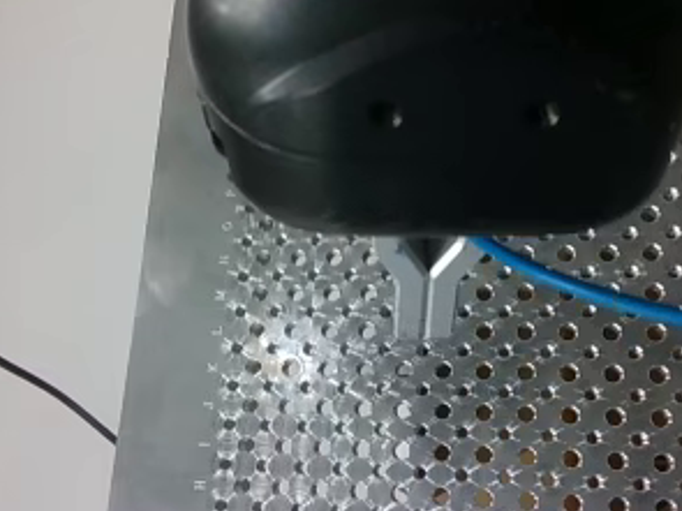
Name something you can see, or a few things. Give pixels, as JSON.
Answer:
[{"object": "cable", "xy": [671, 310]}]

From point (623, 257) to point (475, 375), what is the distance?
0.304 feet

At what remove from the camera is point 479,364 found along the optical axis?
342 millimetres

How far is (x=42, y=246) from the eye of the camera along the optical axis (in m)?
0.433

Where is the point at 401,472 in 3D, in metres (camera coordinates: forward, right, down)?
(0.337, 0.029, 0.106)

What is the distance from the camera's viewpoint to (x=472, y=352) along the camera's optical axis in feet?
1.131

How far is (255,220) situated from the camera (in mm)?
395

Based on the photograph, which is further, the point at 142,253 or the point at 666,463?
the point at 142,253

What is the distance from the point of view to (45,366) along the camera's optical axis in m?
0.408

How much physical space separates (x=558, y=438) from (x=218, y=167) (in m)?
0.236

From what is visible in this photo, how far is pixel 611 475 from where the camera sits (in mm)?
314

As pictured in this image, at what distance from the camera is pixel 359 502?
338 millimetres

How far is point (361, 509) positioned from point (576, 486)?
0.102 metres

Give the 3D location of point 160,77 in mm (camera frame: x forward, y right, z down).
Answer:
(445, -111, -110)

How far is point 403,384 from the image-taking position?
0.349m

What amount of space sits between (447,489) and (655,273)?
144 millimetres

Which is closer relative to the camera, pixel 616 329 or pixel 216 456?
pixel 616 329

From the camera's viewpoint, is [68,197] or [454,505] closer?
[454,505]
